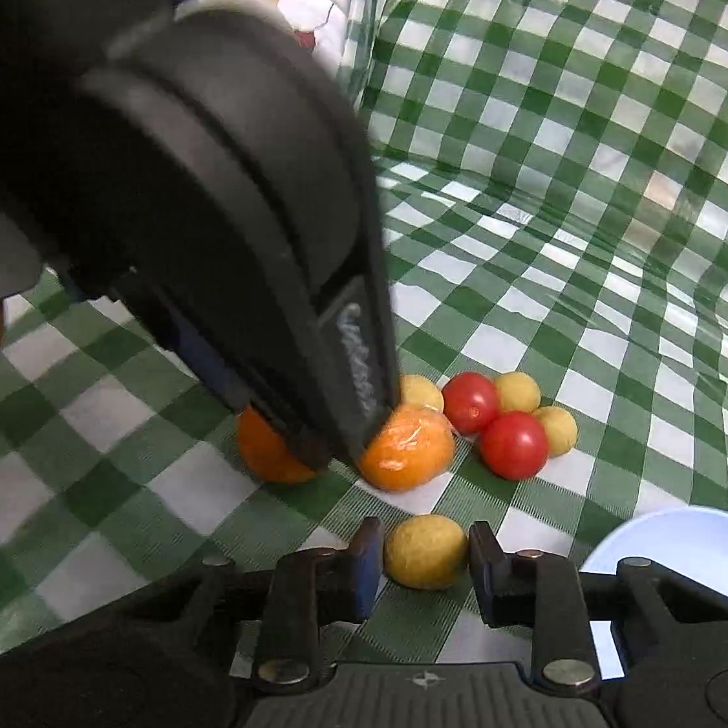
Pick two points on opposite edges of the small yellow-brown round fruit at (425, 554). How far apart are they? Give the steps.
Real size ≈ 2.2 cm
Edge pixels: (425, 515), (425, 589)
Size in pixels = 589 - 515 = 74 px
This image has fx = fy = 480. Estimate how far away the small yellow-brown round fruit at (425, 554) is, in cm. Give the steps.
Distance = focal length · real size / size in pixels = 480 · 2.2 / 74 = 14.3 cm
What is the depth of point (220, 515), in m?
0.17
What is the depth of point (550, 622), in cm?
7.1
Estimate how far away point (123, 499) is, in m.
0.16
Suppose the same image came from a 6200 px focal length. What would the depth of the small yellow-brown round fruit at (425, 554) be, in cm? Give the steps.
Distance = focal length · real size / size in pixels = 6200 · 2.2 / 74 = 184.3 cm
